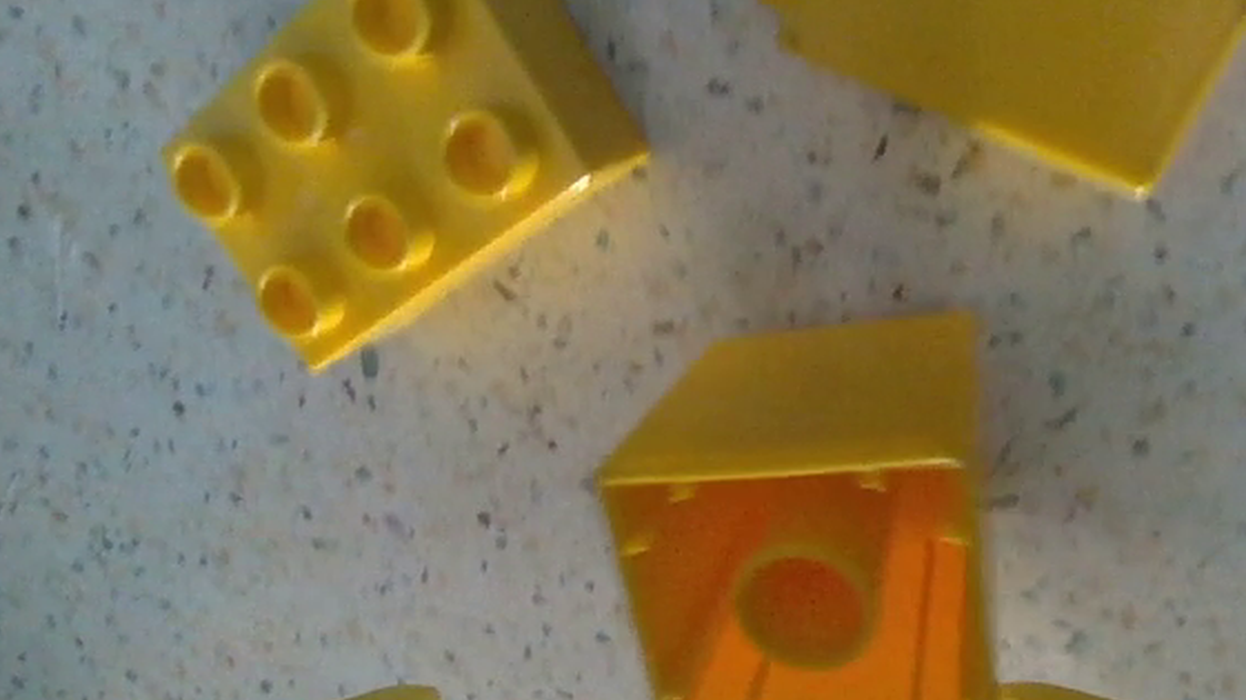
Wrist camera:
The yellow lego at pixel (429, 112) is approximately 31mm in width.
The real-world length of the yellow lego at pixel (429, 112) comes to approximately 49mm.
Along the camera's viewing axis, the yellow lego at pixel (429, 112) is 90mm out.
